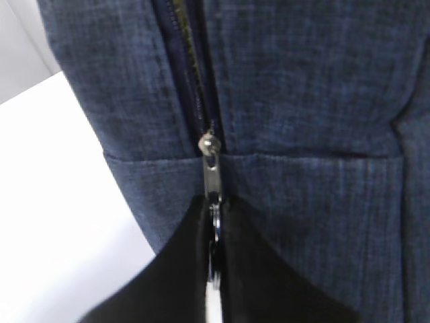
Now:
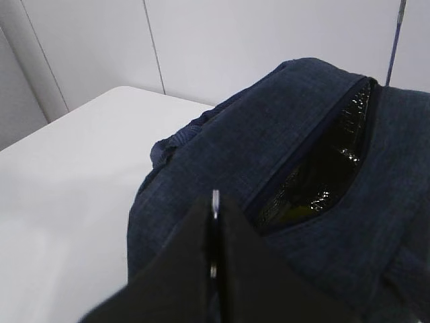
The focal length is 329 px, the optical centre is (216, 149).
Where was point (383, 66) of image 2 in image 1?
out of view
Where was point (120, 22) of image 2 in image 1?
out of view
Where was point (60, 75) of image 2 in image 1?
hidden
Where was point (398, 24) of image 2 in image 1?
out of view
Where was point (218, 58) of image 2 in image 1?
out of view
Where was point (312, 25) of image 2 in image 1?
out of view
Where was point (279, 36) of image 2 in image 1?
out of view
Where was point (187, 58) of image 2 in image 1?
out of view
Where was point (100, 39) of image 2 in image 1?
out of view
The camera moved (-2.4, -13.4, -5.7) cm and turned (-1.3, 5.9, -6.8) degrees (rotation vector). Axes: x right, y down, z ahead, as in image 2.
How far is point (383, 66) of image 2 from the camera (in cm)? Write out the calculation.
Match in image 1: out of view, so can't triangulate
Depth ≈ 42.1 cm
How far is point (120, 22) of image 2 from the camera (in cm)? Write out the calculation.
Match in image 1: out of view, so can't triangulate
Depth ≈ 65.6 cm
